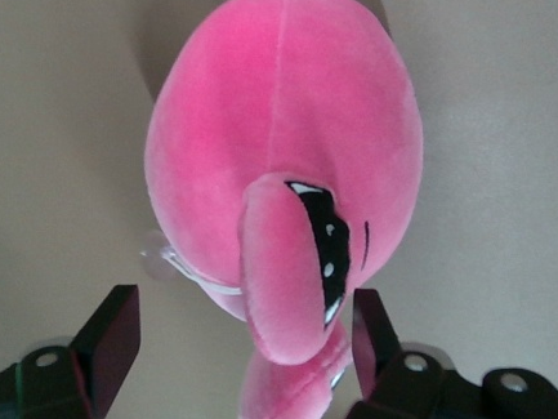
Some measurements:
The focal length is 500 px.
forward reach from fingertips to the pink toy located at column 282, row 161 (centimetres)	3.0
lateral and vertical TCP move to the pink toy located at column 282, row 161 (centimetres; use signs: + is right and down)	[1.2, -5.2]
